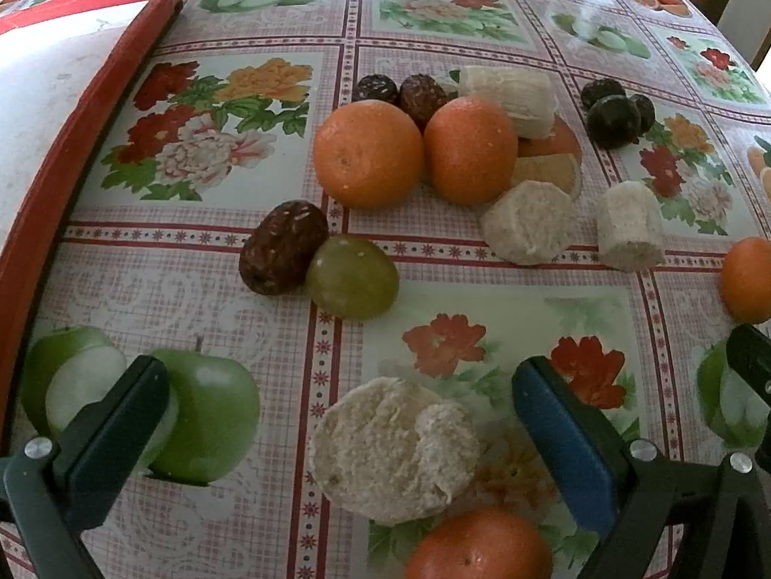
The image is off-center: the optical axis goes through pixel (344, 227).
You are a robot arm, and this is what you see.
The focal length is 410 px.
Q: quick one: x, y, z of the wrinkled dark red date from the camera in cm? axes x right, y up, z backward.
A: (-1.6, -0.4, -11.3)
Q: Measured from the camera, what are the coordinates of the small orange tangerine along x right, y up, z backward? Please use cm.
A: (2.9, -6.9, -6.2)
